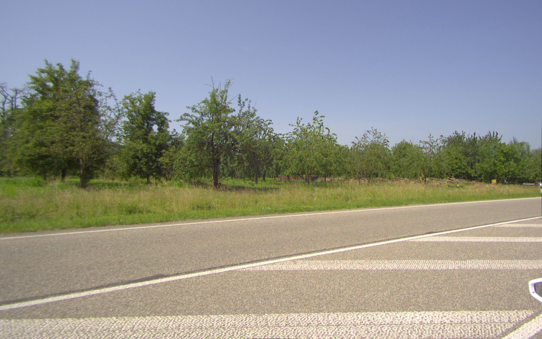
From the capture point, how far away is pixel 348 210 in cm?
1088

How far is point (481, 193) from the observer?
18.7 meters

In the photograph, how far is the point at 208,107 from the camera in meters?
17.4

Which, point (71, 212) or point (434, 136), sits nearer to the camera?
point (71, 212)

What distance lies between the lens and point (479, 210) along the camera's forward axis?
37.9 ft

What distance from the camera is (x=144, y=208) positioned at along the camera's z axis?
9863 mm

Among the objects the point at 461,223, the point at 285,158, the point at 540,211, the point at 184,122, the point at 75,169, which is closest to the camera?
the point at 461,223

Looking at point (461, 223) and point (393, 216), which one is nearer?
point (461, 223)

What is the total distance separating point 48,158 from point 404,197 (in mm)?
20944

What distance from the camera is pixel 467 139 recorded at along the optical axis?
47755 mm

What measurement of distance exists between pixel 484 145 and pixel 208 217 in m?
54.3

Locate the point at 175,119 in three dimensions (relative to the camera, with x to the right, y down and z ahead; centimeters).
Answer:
(-600, -308, 1709)

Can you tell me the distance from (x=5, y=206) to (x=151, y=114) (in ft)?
62.8

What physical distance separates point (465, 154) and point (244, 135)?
4597 centimetres

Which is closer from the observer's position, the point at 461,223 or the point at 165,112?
the point at 461,223

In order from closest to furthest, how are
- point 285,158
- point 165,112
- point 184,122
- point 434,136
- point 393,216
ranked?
point 393,216
point 184,122
point 285,158
point 165,112
point 434,136

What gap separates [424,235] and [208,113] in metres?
14.2

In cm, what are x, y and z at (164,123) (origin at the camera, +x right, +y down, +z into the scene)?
(-992, -428, 2550)

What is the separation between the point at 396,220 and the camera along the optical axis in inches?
344

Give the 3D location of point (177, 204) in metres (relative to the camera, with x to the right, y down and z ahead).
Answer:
(-3.73, 1.24, 10.84)

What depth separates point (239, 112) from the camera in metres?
19.9

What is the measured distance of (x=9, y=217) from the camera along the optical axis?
26.4 ft

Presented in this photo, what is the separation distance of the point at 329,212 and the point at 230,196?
4.71 m
